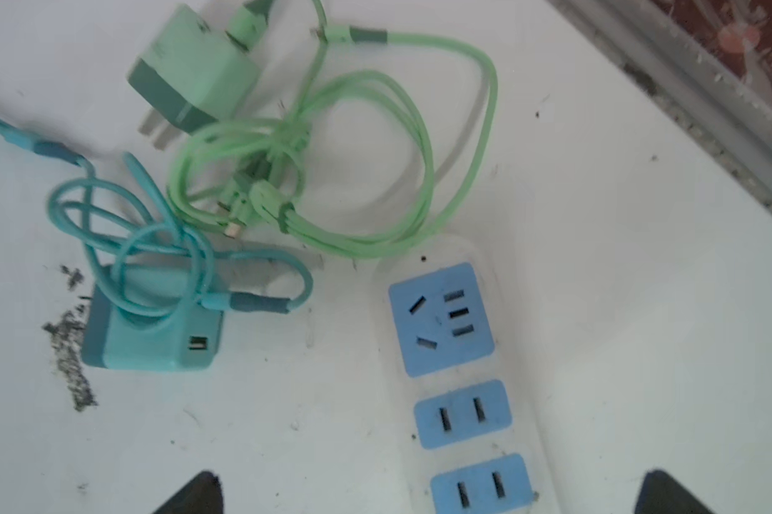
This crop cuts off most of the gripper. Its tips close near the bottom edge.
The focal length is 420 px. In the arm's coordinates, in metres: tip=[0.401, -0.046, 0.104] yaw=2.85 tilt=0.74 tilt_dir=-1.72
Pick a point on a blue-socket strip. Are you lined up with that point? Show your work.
Blue-socket strip: pixel (458, 402)
Spot straight below the gripper: (449, 446)
Error right in the image ≈ 0.004 m
Error up in the image ≈ 0.015 m
Image right, in the arm's axes = (cos(yaw), sin(yaw)) = (cos(2.85), sin(2.85)) = (-0.958, 0.287)
Image up, in the arm's axes = (-sin(yaw), cos(yaw)) = (-0.287, -0.958)
Move = error right × image right + error up × image up = 0.004 × (-0.958, 0.287) + 0.015 × (-0.287, -0.958) = (-0.008, -0.013) m
New position = tip + move = (0.401, -0.046) + (-0.008, -0.013) = (0.393, -0.059) m
Distance to move = √((-0.008)² + (-0.013)²) = 0.015 m
Lined up (within 0.02 m)? 0.015 < 0.02, so yes
